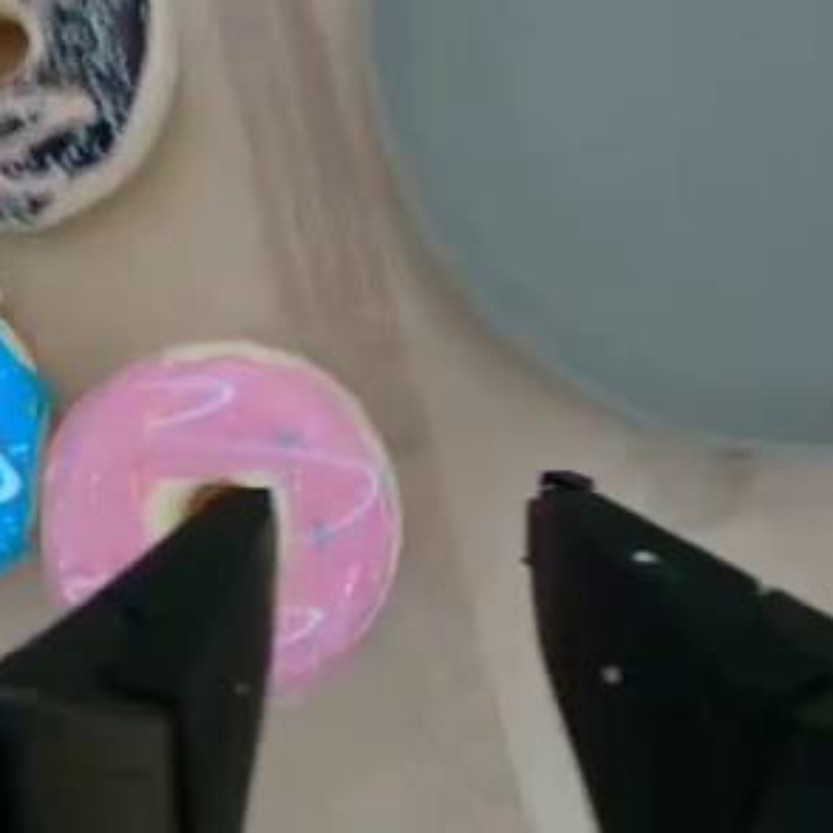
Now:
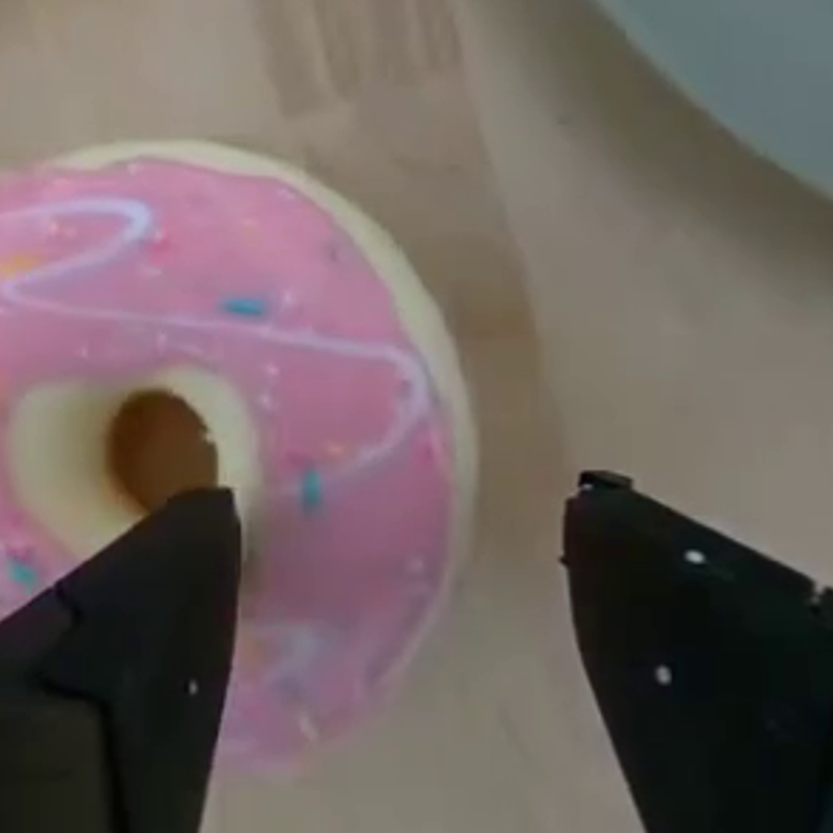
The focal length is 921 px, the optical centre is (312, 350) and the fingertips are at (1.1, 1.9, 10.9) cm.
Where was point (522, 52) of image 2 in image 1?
[424, 295]
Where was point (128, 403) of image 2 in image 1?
[215, 492]
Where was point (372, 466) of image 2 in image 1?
[351, 524]
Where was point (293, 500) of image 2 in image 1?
[308, 542]
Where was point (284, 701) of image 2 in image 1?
[305, 649]
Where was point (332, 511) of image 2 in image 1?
[330, 549]
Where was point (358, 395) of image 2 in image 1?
[344, 486]
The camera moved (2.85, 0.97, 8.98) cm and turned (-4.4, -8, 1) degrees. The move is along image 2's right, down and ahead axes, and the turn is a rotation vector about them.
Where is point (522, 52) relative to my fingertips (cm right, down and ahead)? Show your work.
Same point in image 1: (424, 295)
Lens distortion: small
With the camera's turn undone = (424, 295) rotated by (4.4, 8, -1) degrees = (557, 218)
Shift in y = 218 - 52 = 166 px
Pixels from centre = 218 - 350 = -132 px
Depth = (focal length · move down - pixels from centre · move ahead) / shift = (921 · 0.97 - (-132) · 8.98) / 166 = (893.37 - (-1185.36)) / 166 = 2078.73 / 166 = 12.5 cm
Right of the camera = (x - centre x) · depth / focal length = (522 - 312) · 12.5 / 921 = 2.9 cm
Down from the camera = (y - centre y) · depth / focal length = (52 - 350) · 12.5 / 921 = -4.0 cm
Offset = (right, down, depth) - fingertips = (2.9, -4.0, 12.5) - (1.1, 1.9, 10.9) = (1.8, -5.9, 1.6) cm
If I closed now, would that point be between the fingertips? no
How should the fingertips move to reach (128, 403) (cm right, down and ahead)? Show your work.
Same point in image 1: (215, 492)
Lens distortion: small
With the camera's turn undone = (215, 492) rotated by (4.4, 8, -1) degrees = (346, 420)
Shift in x = 346 - 128 = 218 px
Pixels from centre = 346 - 312 = 34 px
Depth = (focal length · move right - pixels from centre · move ahead) / shift = (921 · 2.85 - 34 · 8.98) / 218 = (2624.85 - 305.32) / 218 = 2319.53 / 218 = 10.6 cm
Right of the camera = (x - centre x) · depth / focal length = (128 - 312) · 10.6 / 921 = -2.1 cm
Down from the camera = (y - centre y) · depth / focal length = (403 - 350) · 10.6 / 921 = 0.6 cm
Offset = (right, down, depth) - fingertips = (-2.1, 0.6, 10.6) - (1.1, 1.9, 10.9) = (-3.2, -1.3, -0.3) cm
If I closed now, would that point be between the fingertips? maybe
